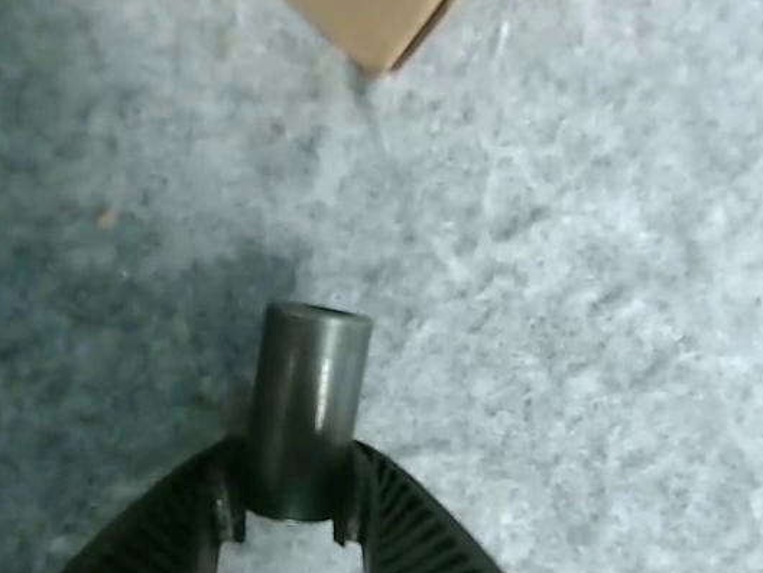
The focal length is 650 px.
**The dark metal sleeve at (315, 346) wider than 0.8 centimetres?**
Yes

**In the image, going from the dark metal sleeve at (315, 346) to the cardboard box at (376, 25), is the direction up or down?**
up

